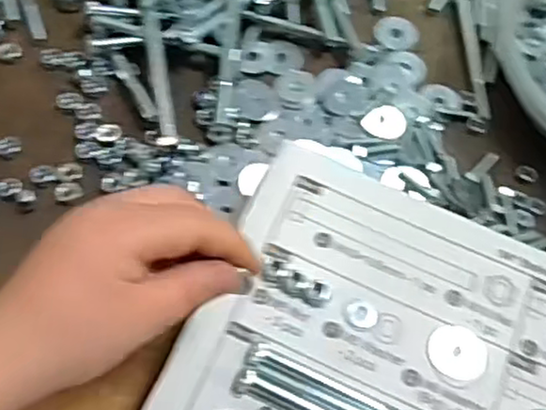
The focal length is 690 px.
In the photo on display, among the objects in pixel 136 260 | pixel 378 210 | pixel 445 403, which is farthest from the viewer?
pixel 378 210

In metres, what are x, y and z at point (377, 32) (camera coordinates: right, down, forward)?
(0.073, -0.122, 0.486)

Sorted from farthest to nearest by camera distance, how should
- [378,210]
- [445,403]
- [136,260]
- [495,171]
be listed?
[495,171]
[378,210]
[445,403]
[136,260]

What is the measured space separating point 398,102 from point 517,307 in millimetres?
157

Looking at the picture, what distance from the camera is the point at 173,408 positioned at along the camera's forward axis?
35.0cm

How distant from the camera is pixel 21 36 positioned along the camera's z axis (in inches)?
18.40

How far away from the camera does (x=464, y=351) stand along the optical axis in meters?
0.374

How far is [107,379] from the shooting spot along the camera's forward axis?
14.98 inches

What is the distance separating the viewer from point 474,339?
1.228ft

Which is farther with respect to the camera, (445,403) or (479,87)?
(479,87)

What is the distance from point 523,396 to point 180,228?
0.214 m

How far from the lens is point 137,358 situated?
38.5 cm

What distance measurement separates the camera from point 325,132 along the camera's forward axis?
44.9 cm

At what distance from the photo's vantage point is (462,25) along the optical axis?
48.9cm

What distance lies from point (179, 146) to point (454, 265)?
0.183m

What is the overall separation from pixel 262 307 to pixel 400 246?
0.088 metres

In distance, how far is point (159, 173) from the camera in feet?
1.411

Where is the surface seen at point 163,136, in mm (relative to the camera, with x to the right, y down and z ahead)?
(-69, -43, 430)

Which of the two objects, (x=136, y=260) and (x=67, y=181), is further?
(x=67, y=181)

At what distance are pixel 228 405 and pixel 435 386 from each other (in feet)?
0.360

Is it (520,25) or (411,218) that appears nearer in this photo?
(411,218)

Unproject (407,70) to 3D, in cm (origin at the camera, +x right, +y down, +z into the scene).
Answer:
(9.1, -9.2, 47.0)

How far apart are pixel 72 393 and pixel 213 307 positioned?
92 mm
